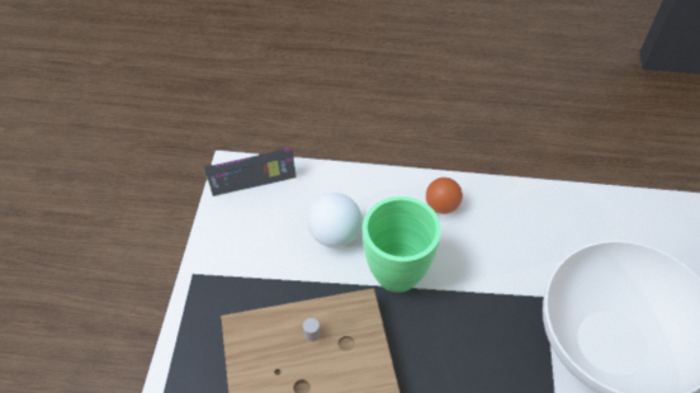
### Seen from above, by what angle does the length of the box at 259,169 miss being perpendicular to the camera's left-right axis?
75°.

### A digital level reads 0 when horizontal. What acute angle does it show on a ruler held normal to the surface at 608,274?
41°.

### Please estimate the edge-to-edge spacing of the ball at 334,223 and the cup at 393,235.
1.9 centimetres.

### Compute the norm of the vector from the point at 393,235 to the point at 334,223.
6.3 centimetres.

